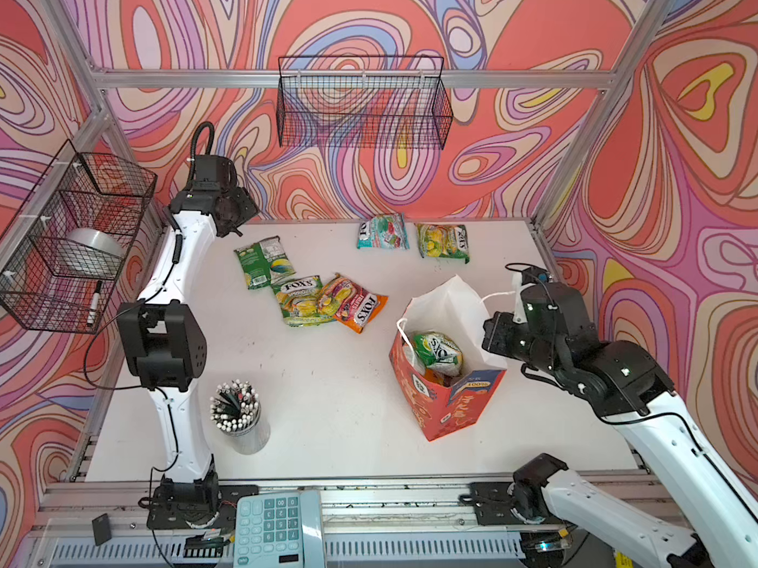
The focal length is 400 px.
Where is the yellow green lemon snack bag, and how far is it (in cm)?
(435, 241), 114.0 cm
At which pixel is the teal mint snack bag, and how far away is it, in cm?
(387, 231), 117.2 cm
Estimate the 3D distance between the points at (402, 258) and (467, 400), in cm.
48.7
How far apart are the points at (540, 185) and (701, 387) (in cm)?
66.1
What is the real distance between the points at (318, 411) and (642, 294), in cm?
74.3
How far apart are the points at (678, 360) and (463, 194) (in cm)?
65.1
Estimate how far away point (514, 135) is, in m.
1.06
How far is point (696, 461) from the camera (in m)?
0.41
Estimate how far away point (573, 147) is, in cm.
108.0
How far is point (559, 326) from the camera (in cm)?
49.9
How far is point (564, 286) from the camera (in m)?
0.52
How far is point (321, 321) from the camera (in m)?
0.98
